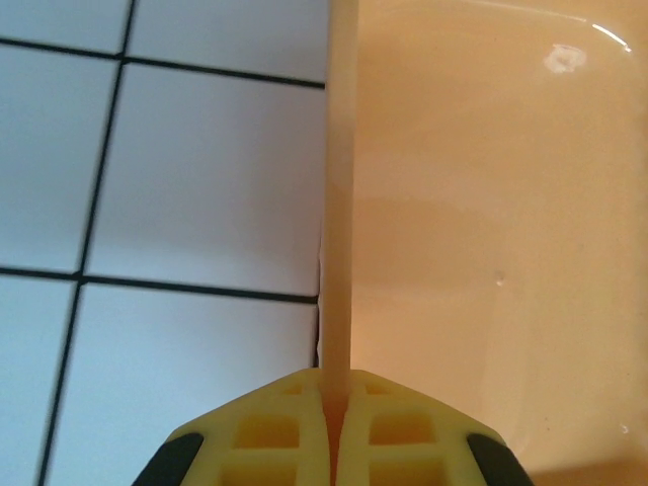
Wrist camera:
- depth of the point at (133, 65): 17.9 centimetres
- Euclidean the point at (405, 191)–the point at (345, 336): 8.6 centimetres
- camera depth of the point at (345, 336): 7.8 centimetres
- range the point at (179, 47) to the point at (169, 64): 1.0 centimetres
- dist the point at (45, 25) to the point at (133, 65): 4.2 centimetres
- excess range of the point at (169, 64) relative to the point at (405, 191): 3.1 centimetres
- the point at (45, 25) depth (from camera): 17.8 centimetres
